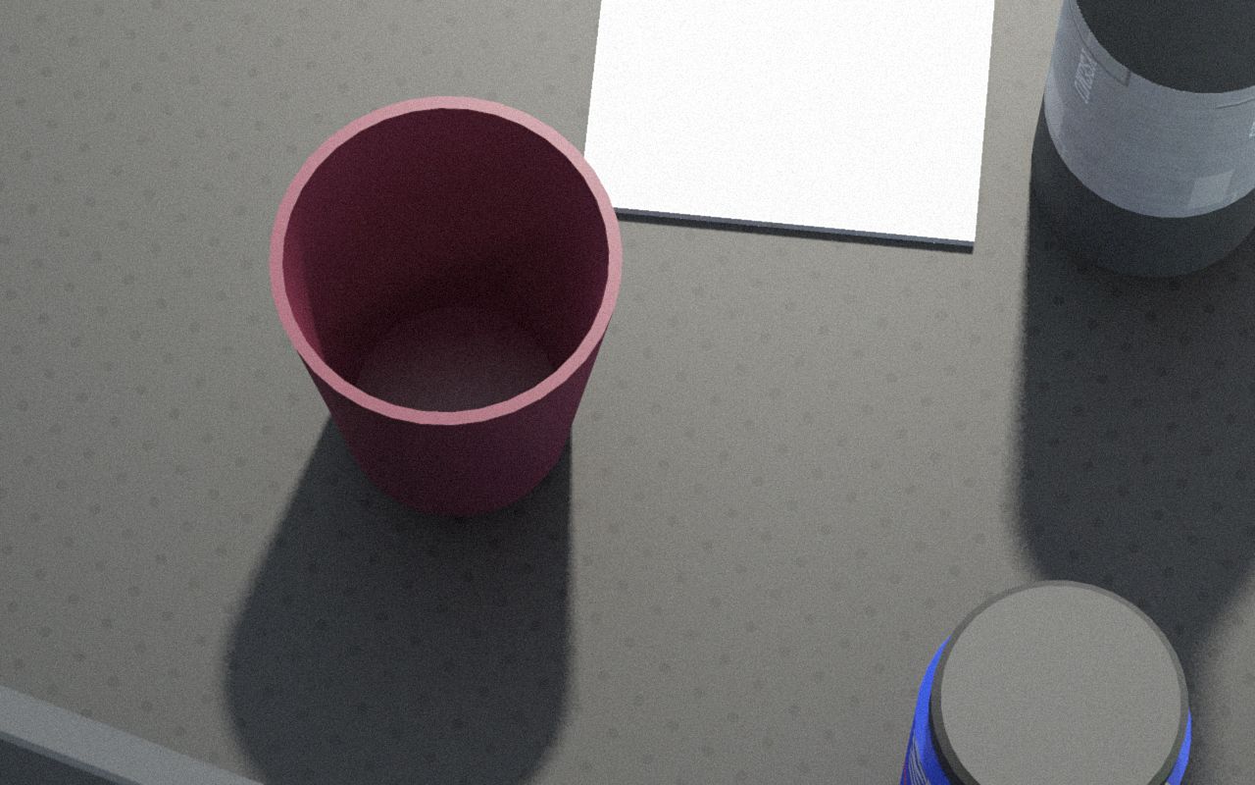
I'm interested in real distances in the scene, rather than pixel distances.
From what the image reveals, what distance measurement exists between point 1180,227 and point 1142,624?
13.9cm

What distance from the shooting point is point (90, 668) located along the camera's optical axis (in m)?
1.22

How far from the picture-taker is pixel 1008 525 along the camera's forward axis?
4.060ft

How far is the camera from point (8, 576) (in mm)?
1232

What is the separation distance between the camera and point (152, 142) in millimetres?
1271

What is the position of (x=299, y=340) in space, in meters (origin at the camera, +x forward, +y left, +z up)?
(1.146, 0.074, 0.012)

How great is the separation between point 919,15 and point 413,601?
0.653 ft

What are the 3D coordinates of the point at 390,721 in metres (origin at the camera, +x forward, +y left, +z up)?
(1.220, 0.057, -0.079)

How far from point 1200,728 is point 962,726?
4.79 inches

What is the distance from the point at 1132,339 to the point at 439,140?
190 millimetres

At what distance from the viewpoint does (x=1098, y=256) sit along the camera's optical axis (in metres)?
1.26

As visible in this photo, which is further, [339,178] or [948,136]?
[948,136]

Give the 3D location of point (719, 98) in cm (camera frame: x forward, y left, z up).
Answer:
(127.2, -2.3, 7.4)

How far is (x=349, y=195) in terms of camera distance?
3.883 ft

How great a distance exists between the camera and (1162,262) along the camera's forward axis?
1.25 metres

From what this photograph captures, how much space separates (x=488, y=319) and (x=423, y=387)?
0.02m

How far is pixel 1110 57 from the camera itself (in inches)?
45.50

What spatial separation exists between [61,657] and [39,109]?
14.4 cm

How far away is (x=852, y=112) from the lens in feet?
4.17

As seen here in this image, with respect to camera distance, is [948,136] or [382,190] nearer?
[382,190]
